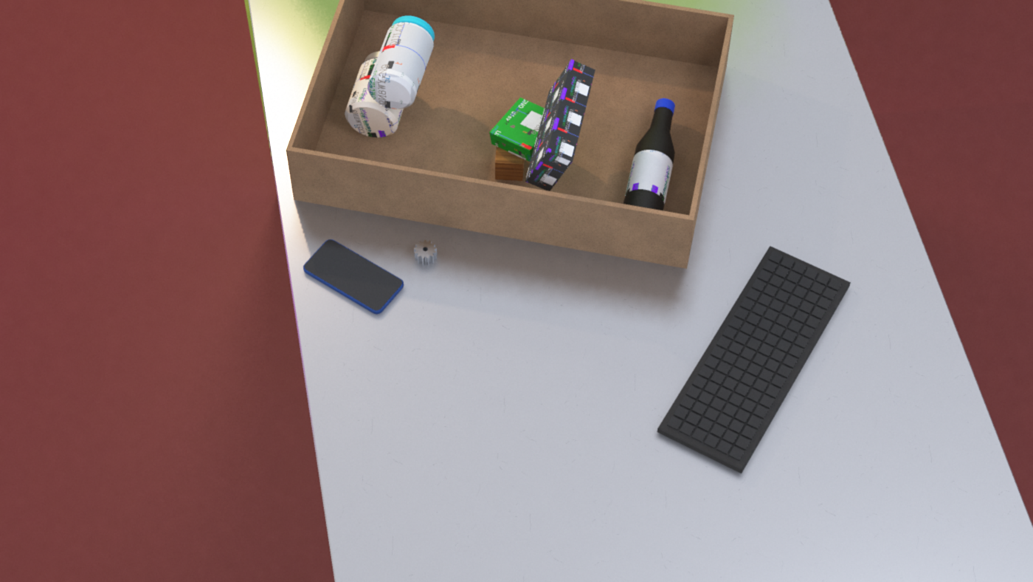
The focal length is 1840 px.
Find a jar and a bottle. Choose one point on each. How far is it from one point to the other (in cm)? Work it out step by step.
Jar: at (401, 63), depth ≈ 272.0 cm
Bottle: at (653, 161), depth ≈ 273.3 cm
Gap across the image ≈ 40.0 cm
Depth gap = 273.3 − 272.0 = 1.3 cm
Straight-line distance = √(gap across the image² + depth gap²) = √(40.0² + 1.3²) = 40.0 cm
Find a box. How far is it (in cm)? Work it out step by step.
Position in the image: (560, 125)
Edges: (544, 189), (577, 62)
Apparent size = √((577 − 544)² + (189 − 62)²) = 131 px
Actual size ≈ 19.6 cm
Depth = focal length × actual size ÷ apparent size = 1840 × 19.6 ÷ 131 = 275.3 cm
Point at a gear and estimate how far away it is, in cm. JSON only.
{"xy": [425, 252], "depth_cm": 269.2}
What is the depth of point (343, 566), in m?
2.43
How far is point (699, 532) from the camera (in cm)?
246.0
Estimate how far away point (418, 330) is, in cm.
263.9
